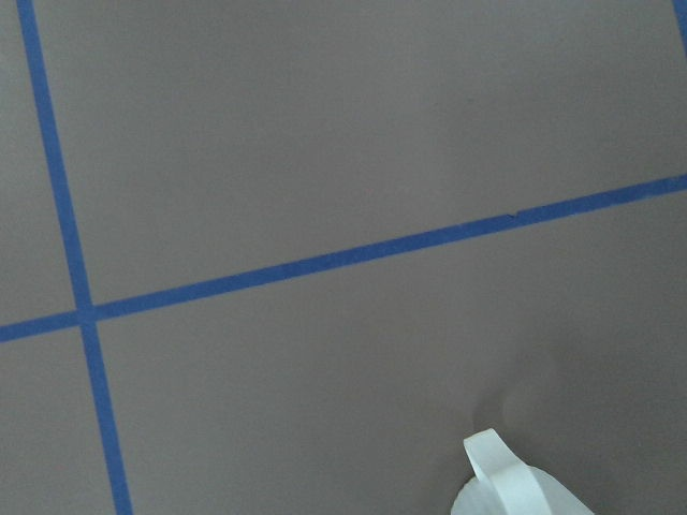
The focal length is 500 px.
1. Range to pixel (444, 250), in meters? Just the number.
0.306
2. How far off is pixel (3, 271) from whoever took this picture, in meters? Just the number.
0.307
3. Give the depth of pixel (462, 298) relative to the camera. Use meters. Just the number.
0.305
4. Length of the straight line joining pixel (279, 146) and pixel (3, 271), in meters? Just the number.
0.187
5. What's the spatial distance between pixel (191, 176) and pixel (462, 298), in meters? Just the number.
0.183
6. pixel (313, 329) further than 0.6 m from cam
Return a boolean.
false
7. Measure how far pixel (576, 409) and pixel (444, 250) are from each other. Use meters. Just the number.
0.125
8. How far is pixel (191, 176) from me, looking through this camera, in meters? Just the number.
0.308
